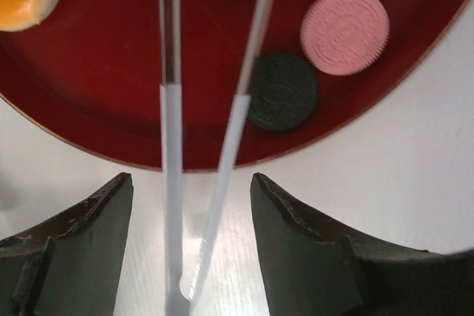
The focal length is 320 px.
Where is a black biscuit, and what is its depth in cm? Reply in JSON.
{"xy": [282, 91], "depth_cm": 18.2}
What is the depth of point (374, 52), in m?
0.17
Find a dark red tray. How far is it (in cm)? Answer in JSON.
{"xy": [100, 112], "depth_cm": 21.2}
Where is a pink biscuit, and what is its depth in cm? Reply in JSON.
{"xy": [345, 31], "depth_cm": 17.3}
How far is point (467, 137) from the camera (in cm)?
19.3
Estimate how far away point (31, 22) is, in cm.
17.5
